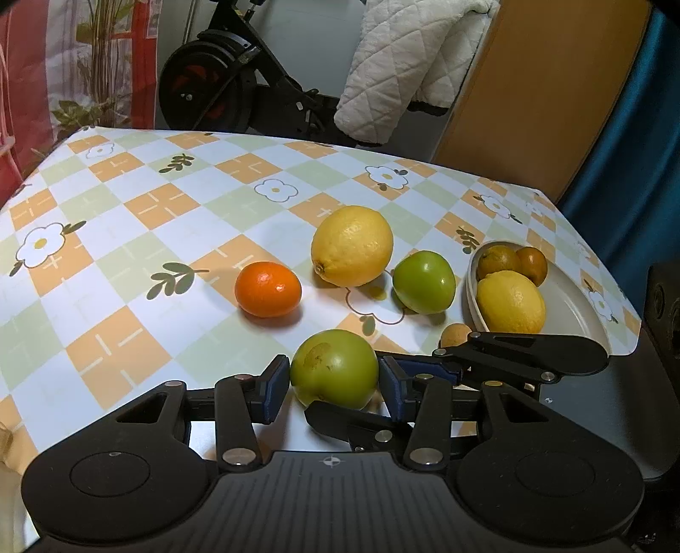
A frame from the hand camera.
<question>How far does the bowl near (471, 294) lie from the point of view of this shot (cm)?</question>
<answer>Estimated at 23.1 centimeters.</answer>
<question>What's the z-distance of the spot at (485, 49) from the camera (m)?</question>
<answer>0.438 meters or so.</answer>
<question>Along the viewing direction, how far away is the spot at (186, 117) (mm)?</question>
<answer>About 1021 millimeters from the camera.</answer>
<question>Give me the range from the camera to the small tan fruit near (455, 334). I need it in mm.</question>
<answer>Maybe 209 millimeters.</answer>
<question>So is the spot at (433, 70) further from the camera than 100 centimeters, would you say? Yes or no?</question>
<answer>No</answer>
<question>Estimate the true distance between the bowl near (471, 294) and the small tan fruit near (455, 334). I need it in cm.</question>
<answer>My estimate is 4.2 centimeters.</answer>
